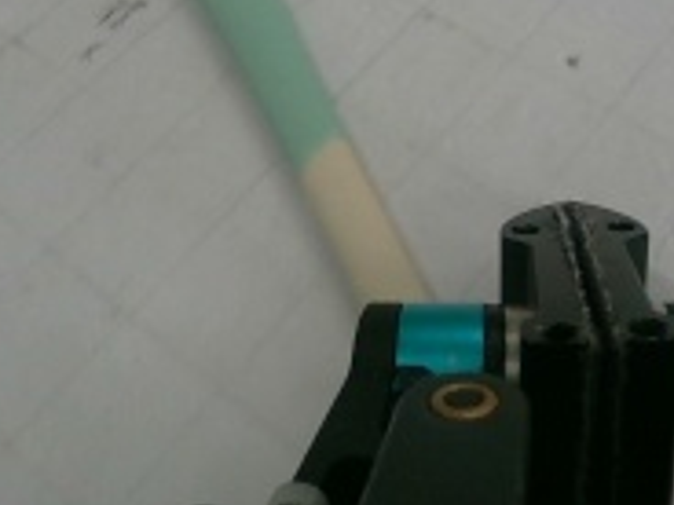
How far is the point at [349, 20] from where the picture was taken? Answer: 14.1 centimeters.
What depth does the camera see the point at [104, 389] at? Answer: 12.0 centimeters.
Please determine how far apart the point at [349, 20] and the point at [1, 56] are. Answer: 6.3 centimeters.
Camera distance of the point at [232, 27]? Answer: 14.6 centimeters.
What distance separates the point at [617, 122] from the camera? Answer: 12.1 centimeters.
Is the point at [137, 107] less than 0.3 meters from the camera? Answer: Yes.
